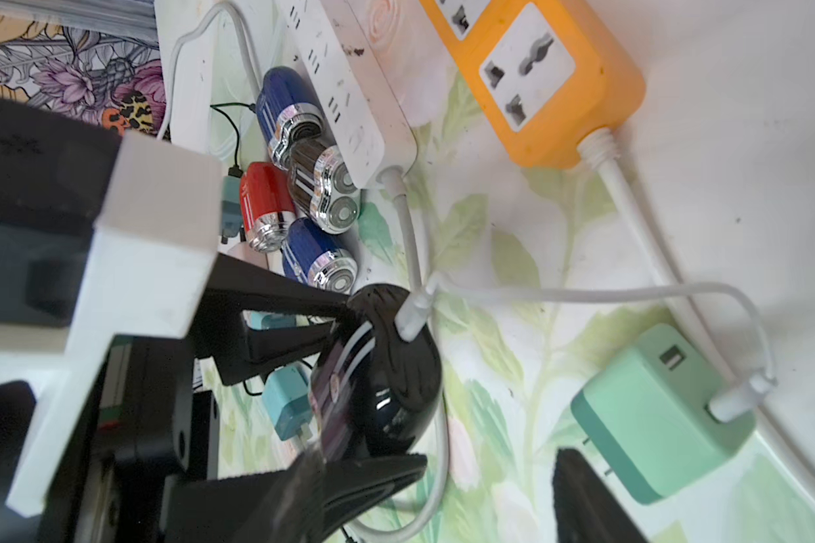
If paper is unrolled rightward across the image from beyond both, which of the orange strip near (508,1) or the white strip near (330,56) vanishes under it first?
the white strip
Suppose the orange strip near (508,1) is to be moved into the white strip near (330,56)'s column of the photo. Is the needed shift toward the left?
yes
